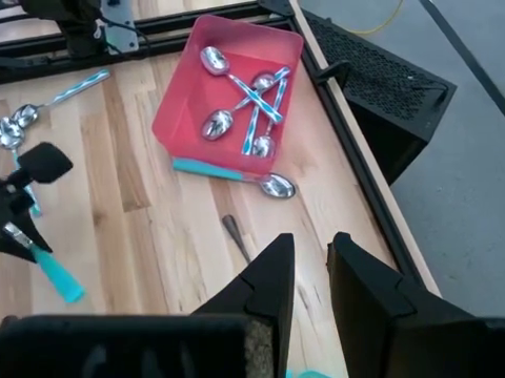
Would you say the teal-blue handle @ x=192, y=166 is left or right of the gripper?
left
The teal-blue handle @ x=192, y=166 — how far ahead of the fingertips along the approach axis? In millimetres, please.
409
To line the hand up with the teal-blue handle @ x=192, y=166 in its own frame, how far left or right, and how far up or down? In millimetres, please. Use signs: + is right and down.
[-145, 93]
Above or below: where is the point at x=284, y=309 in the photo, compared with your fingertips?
below
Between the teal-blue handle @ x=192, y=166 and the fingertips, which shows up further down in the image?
the fingertips
